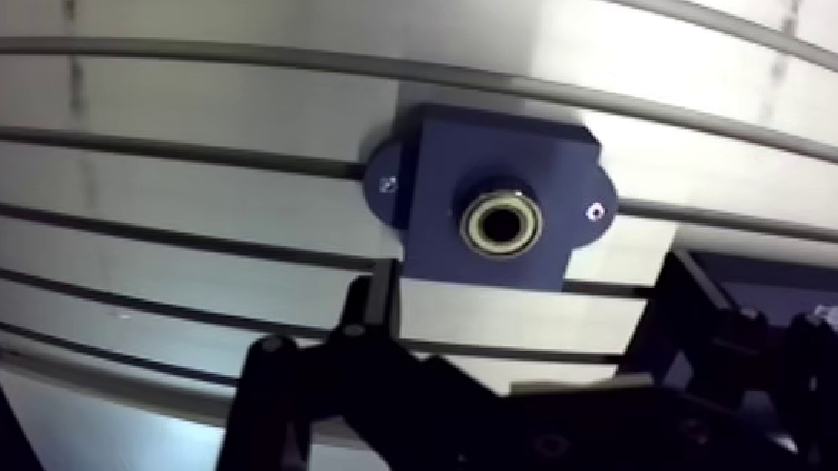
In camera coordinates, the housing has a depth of 23 cm.
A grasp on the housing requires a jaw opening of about 8 cm.
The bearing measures 3 cm across.
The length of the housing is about 12 cm.
